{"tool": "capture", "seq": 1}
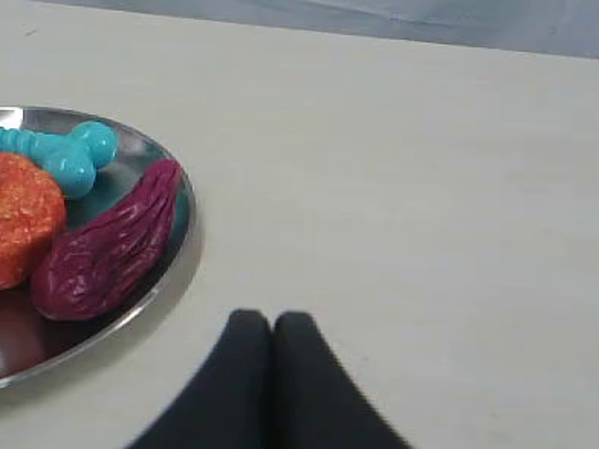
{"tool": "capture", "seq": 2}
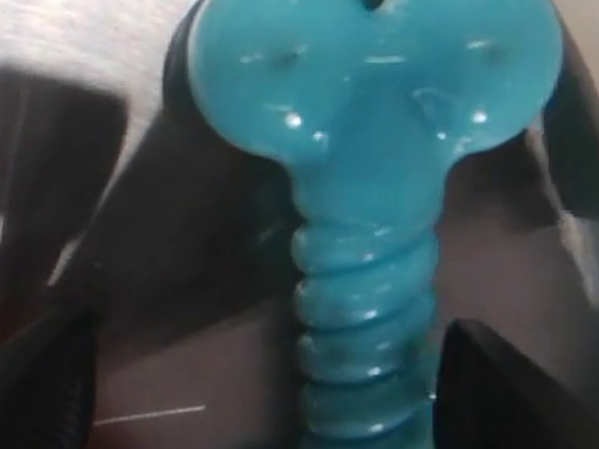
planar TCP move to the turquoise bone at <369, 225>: right 17mm, then up 23mm
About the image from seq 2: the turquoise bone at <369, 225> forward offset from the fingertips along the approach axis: 11mm
